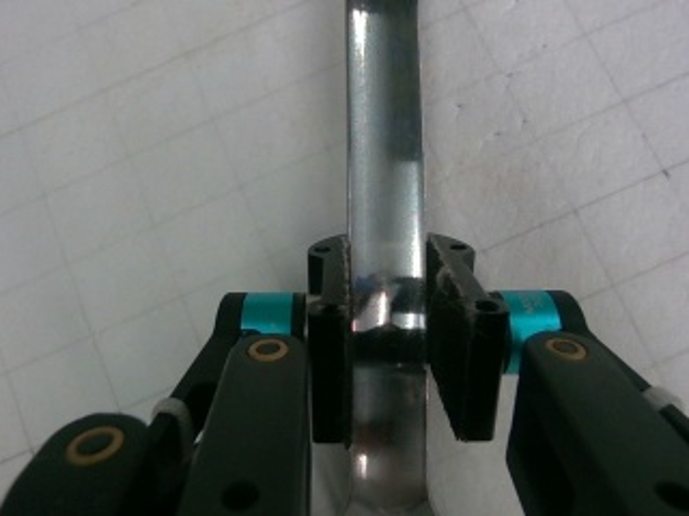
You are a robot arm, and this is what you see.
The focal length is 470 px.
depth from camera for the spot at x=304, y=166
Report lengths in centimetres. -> 11.7
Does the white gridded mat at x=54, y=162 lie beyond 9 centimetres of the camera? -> yes
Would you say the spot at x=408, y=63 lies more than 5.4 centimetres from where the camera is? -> yes
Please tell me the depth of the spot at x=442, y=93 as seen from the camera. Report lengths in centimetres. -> 11.7
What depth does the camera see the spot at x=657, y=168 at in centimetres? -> 11.2
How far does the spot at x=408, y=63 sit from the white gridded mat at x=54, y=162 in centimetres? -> 9.4
